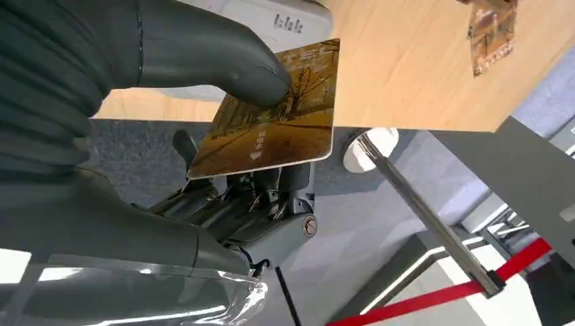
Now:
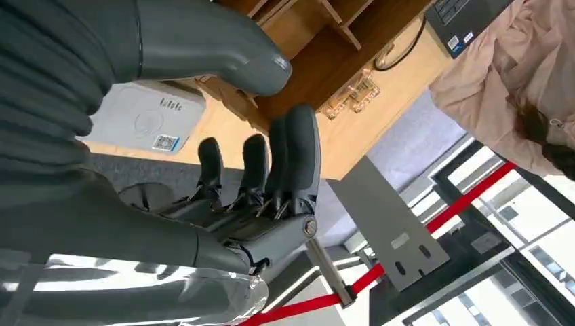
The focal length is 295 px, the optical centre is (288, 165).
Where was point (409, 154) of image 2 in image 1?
[542, 105]
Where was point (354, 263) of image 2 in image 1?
[479, 243]
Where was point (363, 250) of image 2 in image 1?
[486, 229]
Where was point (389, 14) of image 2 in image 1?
out of view
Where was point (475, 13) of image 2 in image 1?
out of view
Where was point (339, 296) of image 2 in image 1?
[480, 284]
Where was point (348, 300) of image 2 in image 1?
[493, 289]
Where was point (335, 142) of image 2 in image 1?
[493, 72]
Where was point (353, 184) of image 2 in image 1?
[485, 145]
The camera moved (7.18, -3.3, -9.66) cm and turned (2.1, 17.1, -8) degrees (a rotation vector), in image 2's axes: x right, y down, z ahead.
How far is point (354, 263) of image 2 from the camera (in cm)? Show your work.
Same point in image 1: (479, 243)
Lens distortion: small
With the camera's turn undone = (479, 243) rotated by (-2.1, -17.1, 8) degrees = (362, 262)
Shift in x = 362 - 354 = 8 px, too small to triangulate
Estimated depth ≈ 362.0 cm
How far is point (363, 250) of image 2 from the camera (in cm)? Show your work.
Same point in image 1: (486, 229)
Lens distortion: small
With the camera's turn undone = (486, 229) rotated by (-2.1, -17.1, 8) degrees = (369, 249)
Shift in x = 369 - 363 = 6 px, too small to triangulate
Estimated depth ≈ 377.8 cm
